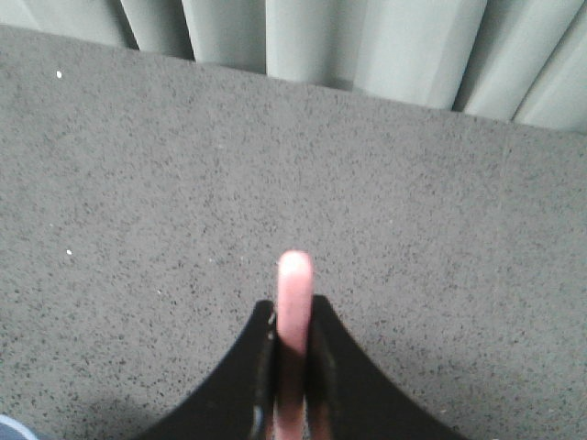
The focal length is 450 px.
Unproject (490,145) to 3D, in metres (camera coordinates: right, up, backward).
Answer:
(0.177, 0.057, -0.402)

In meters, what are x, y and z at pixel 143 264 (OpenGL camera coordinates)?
(-0.111, -0.042, -0.342)

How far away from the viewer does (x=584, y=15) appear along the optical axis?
0.333 m

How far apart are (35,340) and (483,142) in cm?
38.8

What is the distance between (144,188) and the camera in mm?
383

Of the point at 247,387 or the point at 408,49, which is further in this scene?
the point at 408,49

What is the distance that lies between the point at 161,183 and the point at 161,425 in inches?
13.34

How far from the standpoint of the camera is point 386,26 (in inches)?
15.56

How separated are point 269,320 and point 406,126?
0.353 m

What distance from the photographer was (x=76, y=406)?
0.286 metres

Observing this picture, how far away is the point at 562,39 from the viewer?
354 millimetres

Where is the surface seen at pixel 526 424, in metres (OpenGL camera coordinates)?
(0.143, -0.131, -0.276)

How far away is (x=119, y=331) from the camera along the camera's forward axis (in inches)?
12.32

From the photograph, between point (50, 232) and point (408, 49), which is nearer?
point (50, 232)

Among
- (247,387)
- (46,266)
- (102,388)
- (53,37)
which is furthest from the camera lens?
(53,37)

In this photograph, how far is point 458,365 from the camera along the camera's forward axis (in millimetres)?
296

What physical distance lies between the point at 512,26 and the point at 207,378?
14.89 inches

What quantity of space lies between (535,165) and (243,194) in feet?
0.819

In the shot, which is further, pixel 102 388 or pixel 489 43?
pixel 489 43

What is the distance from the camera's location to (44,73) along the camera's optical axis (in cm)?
46.8

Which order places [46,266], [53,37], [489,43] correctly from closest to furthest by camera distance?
[46,266] → [489,43] → [53,37]

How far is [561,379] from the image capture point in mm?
290

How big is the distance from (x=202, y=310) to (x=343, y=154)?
181mm
